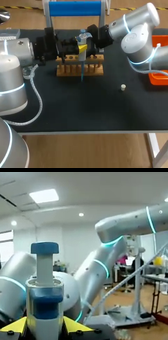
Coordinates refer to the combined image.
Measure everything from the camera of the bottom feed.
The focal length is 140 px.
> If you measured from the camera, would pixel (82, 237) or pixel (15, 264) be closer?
pixel (15, 264)
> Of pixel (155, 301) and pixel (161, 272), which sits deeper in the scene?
pixel (161, 272)
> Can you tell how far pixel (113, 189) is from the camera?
10.0 feet
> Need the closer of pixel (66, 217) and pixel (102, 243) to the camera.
pixel (102, 243)
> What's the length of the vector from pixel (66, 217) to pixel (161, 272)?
13.0 feet
